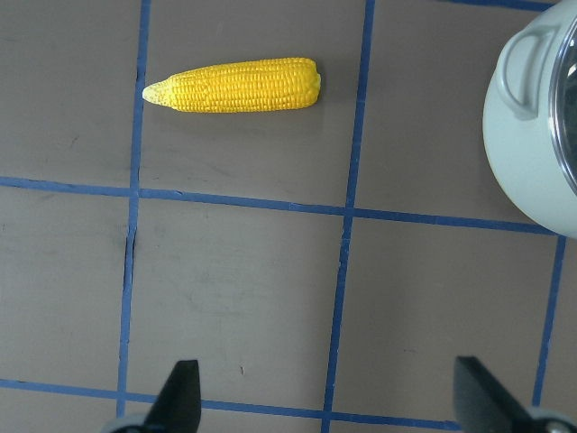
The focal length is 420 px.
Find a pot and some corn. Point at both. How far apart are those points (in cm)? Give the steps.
Pot: at (529, 116), depth ~ 33.4 cm
Corn: at (273, 85), depth ~ 40.7 cm
Gap across the image ~ 21.4 cm
Depth gap = 40.7 - 33.4 = 7.3 cm
Total distance = sqrt(gap across the image**2 + depth gap**2) = sqrt(21.4**2 + 7.3**2) = 22.6 cm
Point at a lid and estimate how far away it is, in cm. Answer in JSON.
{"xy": [563, 85], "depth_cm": 31.7}
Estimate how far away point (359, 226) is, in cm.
46.2
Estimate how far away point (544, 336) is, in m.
0.470
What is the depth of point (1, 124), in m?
0.455
